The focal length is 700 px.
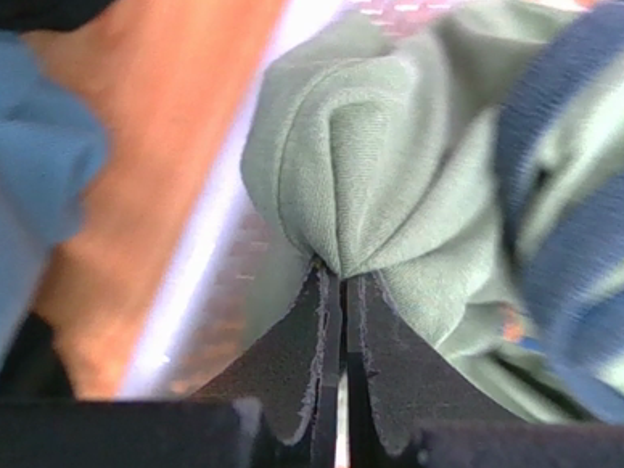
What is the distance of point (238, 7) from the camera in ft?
1.029

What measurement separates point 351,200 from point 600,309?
0.247 feet

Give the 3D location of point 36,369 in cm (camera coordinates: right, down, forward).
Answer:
(-10.7, 5.2, 28.0)

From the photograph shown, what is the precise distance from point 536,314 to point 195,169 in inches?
7.93

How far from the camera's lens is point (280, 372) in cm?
8.7

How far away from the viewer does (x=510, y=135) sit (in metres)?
0.160

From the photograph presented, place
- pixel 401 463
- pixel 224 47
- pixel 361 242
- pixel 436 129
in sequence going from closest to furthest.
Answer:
1. pixel 401 463
2. pixel 361 242
3. pixel 436 129
4. pixel 224 47

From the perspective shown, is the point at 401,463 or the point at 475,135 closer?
the point at 401,463

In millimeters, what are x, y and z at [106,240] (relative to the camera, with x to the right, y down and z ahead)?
(-98, 3, 339)

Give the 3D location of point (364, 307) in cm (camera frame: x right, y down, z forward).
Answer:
(0.8, 1.2, 11.0)

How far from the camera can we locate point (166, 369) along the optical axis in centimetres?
22.9

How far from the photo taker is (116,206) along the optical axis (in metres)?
0.336

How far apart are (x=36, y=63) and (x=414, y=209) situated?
224mm

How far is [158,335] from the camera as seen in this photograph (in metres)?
0.224

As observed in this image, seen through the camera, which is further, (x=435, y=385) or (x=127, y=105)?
(x=127, y=105)

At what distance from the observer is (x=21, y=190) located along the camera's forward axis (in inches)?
10.64

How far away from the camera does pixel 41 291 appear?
1.137ft

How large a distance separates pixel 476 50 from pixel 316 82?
0.226 feet

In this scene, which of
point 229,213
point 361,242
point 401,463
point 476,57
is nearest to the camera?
point 401,463

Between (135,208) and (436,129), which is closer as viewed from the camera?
(436,129)

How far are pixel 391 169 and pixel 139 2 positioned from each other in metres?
0.228

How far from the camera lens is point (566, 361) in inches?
6.64

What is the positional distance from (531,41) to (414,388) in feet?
0.449
